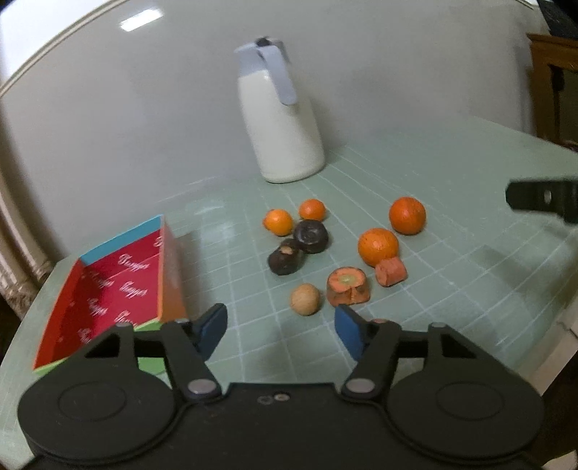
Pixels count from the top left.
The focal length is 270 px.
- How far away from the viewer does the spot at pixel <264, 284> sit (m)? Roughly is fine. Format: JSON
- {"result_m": 0.28}
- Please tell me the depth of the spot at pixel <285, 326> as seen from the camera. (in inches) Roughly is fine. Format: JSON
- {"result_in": 9}
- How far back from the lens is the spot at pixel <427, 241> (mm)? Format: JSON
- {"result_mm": 260}
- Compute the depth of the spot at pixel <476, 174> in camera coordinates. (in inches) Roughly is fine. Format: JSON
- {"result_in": 13}
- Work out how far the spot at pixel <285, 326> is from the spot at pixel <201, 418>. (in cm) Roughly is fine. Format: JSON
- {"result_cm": 18}
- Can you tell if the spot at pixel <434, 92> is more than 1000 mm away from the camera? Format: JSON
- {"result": false}
